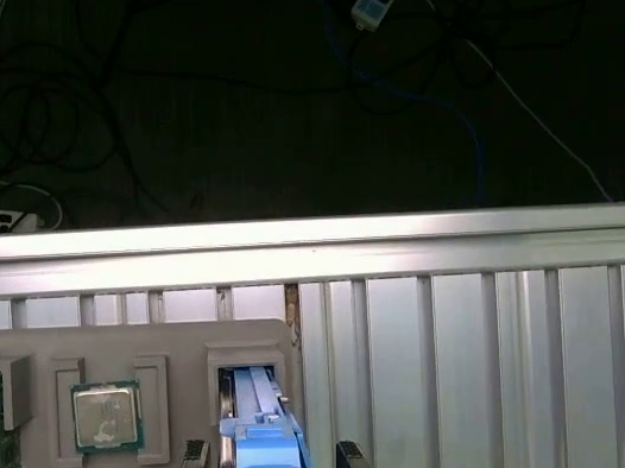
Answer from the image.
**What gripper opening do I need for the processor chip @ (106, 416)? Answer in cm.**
About 3.6 cm.

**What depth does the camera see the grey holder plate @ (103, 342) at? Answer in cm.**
About 26.5 cm.

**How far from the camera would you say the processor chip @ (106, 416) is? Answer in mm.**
About 252 mm.

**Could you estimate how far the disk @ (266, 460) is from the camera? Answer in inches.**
About 4.8 in.

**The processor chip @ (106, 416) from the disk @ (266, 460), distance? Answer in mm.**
About 156 mm.

